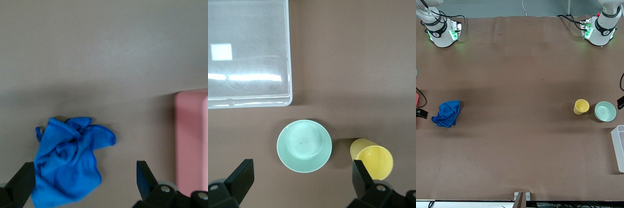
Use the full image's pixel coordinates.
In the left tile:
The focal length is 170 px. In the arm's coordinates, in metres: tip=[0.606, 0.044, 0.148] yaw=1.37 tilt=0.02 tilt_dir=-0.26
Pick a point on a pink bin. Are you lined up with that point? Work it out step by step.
Pink bin: pixel (207, 140)
Going straight down, the gripper lands at: (89, 129)
Error right in the image ≈ 0.153 m
Error up in the image ≈ 0.000 m
Image right, in the arm's axes = (cos(yaw), sin(yaw)) = (cos(1.37), sin(1.37)) = (0.199, 0.980)
Image up, in the arm's axes = (-sin(yaw), cos(yaw)) = (-0.980, 0.199)
Move = error right · image right + error up · image up = 0.153 · (0.199, 0.980) + 0.000 · (-0.980, 0.199) = (0.030, 0.150) m
New position = tip + move = (0.606, 0.044) + (0.030, 0.150) = (0.636, 0.194) m
Distance to move = √(0.030² + 0.150²) = 0.153 m
Lined up (within 0.02 m)? 0.153 ≥ 0.02, so no
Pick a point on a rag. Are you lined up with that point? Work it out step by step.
Rag: pixel (70, 161)
Going straight down, the gripper lands at: (89, 129)
Error right in the image ≈ -0.029 m
Error up in the image ≈ -0.043 m
Image right, in the arm's axes = (cos(yaw), sin(yaw)) = (cos(1.37), sin(1.37)) = (0.199, 0.980)
Image up, in the arm's axes = (-sin(yaw), cos(yaw)) = (-0.980, 0.199)
Move = error right · image right + error up · image up = -0.029 · (0.199, 0.980) + (-0.043) · (-0.980, 0.199) = (0.036, -0.037) m
New position = tip + move = (0.606, 0.044) + (0.036, -0.037) = (0.642, 0.007) m
Distance to move = √(0.036² + (-0.037)²) = 0.052 m
Lined up (within 0.02 m)? 0.052 ≥ 0.02, so no
